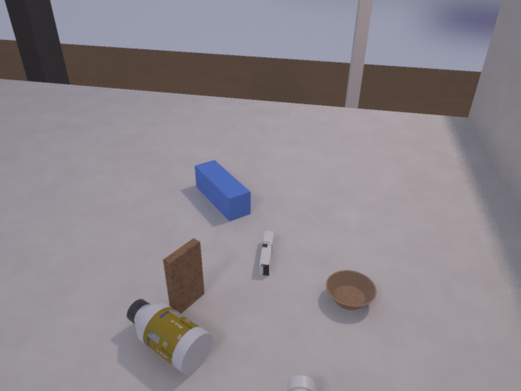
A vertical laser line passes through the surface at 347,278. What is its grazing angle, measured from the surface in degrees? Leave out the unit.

32

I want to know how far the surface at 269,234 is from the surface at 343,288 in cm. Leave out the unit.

14

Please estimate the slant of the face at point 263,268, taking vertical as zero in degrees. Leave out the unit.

2

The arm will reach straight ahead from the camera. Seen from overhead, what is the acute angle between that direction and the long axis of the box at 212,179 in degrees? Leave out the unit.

33

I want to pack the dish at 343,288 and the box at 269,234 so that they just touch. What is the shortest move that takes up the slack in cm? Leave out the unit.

8

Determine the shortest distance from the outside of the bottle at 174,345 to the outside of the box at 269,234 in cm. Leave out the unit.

14

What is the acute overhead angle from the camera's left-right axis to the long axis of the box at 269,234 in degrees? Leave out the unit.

84

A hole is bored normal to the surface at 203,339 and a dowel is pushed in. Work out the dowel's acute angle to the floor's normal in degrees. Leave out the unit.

89

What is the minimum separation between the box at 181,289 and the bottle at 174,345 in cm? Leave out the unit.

1

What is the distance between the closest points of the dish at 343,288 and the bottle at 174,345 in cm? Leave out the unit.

17

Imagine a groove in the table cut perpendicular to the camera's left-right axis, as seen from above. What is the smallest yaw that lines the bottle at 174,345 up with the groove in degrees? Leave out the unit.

53

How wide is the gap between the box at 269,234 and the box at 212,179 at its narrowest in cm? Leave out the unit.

8

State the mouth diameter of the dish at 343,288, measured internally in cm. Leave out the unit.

6

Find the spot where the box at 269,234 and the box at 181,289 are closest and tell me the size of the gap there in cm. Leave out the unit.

8

